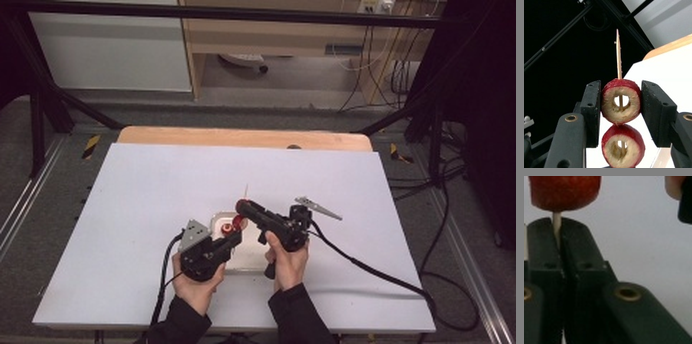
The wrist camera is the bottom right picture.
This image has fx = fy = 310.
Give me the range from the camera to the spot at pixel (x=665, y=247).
34.8 centimeters
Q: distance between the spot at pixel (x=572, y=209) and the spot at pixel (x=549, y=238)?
1.1 centimeters
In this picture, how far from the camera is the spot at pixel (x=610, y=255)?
29.2 centimeters
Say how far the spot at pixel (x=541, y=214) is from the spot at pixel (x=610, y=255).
7.3 centimeters
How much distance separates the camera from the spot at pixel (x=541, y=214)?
28.6 centimeters
